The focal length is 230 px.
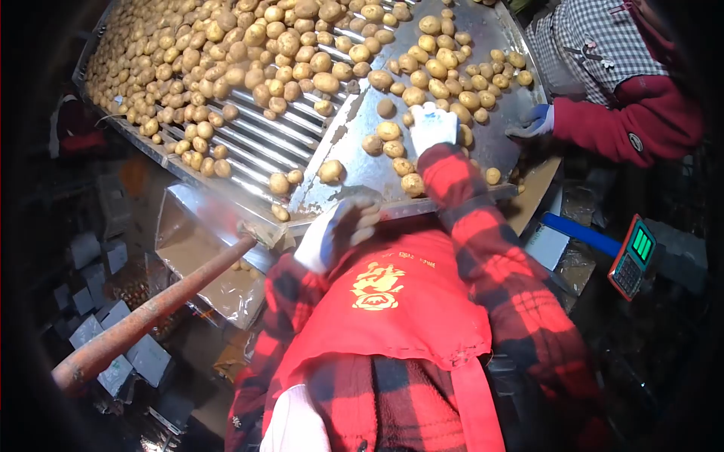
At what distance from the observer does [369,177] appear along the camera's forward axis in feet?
1.636

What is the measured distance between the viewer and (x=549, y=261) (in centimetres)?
78.0

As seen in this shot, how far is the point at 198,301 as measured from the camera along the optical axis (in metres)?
0.725

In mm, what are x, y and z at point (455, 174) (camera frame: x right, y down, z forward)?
(129, -71, 329)

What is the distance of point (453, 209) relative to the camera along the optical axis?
0.334 metres

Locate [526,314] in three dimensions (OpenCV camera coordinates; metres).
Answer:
(0.158, 0.094, 0.181)

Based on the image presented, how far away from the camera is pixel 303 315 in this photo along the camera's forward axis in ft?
1.083

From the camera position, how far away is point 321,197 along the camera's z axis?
0.507 metres

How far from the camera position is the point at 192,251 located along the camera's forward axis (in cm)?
75.7

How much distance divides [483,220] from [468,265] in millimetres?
67

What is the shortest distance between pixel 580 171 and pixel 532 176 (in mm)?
640

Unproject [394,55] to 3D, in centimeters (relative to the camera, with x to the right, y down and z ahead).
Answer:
(5.6, -37.3, 42.0)

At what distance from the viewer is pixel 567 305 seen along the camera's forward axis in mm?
790

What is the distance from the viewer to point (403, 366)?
15.7cm

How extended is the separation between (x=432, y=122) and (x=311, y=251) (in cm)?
30.6

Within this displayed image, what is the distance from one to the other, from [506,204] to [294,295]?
0.734 meters
